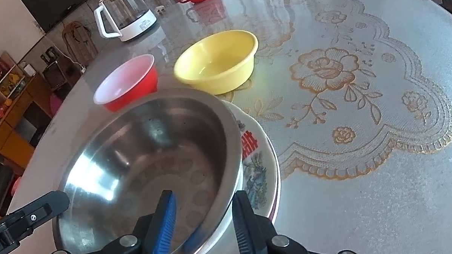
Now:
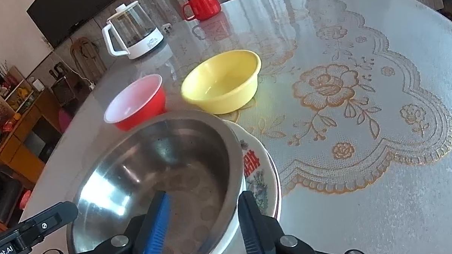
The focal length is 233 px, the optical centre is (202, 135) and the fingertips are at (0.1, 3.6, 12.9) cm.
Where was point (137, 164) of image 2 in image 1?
[127, 146]
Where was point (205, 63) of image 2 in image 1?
[199, 43]
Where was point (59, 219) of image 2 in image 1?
[48, 210]
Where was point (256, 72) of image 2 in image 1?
[252, 52]
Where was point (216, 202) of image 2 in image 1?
[210, 186]
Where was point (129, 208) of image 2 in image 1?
[118, 192]
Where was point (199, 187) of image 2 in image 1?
[192, 170]
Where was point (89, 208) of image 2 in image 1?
[76, 192]
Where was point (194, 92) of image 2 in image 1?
[188, 72]
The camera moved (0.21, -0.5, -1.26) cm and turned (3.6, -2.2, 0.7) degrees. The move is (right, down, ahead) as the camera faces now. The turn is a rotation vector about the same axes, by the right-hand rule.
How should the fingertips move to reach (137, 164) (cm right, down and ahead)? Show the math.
Same point in image 1: (127, 146)
Lens distortion: small
Corrected for the turn = (127, 146) rotated by (-3.6, 2.2, -0.7) degrees = (137, 161)
Disparity in y = 161 - 164 = -3 px, too small to triangulate
Depth ≈ 23.8 cm
Right of the camera ≈ -6.9 cm
Down from the camera ≈ 3.1 cm
From the fingertips = (right, down, depth) - fingertips = (-6.9, 3.1, 23.8) - (0.1, 3.6, 12.9) = (-7.0, -0.5, 10.9) cm
Would closing now pinch that exact spot? no
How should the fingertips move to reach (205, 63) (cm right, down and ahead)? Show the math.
Same point in image 1: (199, 43)
Lens distortion: small
Corrected for the turn = (199, 43) rotated by (-3.6, 2.2, -0.7) degrees = (207, 60)
Disparity in y = 60 - 63 = -3 px, too small to triangulate
Depth ≈ 34.0 cm
Right of the camera ≈ 0.4 cm
Down from the camera ≈ -10.8 cm
From the fingertips = (right, down, depth) - fingertips = (0.4, -10.8, 34.0) - (0.1, 3.6, 12.9) = (0.3, -14.4, 21.1) cm
Would closing now pinch that exact spot? no
